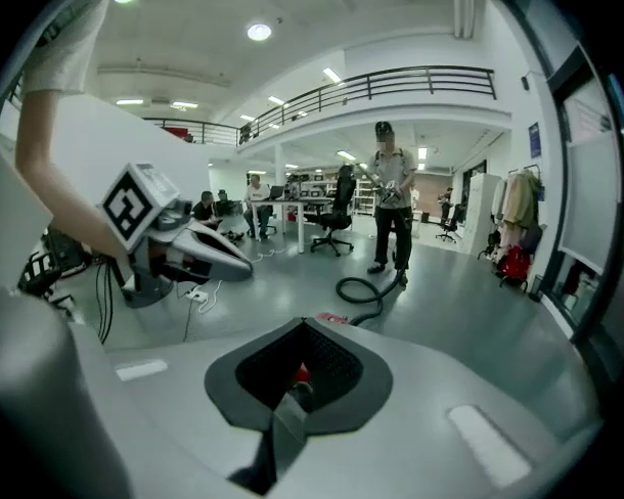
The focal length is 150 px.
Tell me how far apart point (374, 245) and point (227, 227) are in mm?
3647

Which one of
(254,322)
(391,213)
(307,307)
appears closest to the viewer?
(254,322)

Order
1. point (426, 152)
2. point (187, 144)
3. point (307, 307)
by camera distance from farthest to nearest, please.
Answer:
1. point (426, 152)
2. point (187, 144)
3. point (307, 307)

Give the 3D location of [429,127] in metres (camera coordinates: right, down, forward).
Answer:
(2.328, -2.376, 2.089)

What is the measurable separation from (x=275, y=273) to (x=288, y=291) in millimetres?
361

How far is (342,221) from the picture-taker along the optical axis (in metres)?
1.954

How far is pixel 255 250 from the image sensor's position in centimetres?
224.8

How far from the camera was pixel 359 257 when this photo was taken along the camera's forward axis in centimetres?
208.9

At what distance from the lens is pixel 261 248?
2302 millimetres

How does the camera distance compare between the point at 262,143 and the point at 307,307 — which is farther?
the point at 262,143

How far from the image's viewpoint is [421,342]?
805mm

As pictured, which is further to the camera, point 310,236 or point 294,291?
point 310,236

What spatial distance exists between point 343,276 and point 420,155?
14.412ft

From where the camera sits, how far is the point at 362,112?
7.424ft

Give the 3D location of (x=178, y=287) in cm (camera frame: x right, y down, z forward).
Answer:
(-131.4, 39.2, 121.6)

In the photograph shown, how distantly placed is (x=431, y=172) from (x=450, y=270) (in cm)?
602.2

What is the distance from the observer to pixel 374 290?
4.349 ft

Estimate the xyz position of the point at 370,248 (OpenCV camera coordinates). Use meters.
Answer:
(0.940, -0.005, 2.378)

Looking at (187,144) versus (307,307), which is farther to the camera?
(187,144)

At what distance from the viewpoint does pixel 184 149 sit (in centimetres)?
246.4

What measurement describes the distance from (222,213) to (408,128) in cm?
640.5

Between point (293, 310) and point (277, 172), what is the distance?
3913mm

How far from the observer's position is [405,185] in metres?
1.219
